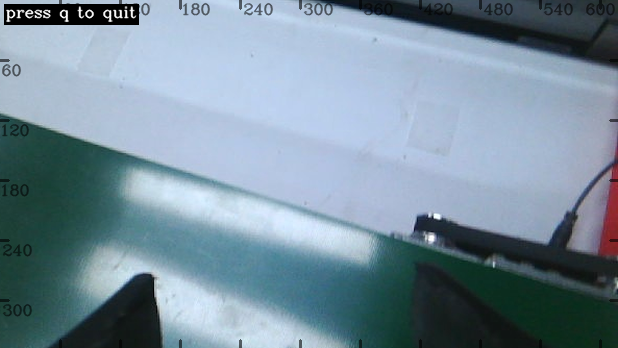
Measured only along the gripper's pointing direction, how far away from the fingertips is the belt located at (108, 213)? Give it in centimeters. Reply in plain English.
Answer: Approximately 17.1 centimetres.
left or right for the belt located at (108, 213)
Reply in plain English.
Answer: Left, no doubt.
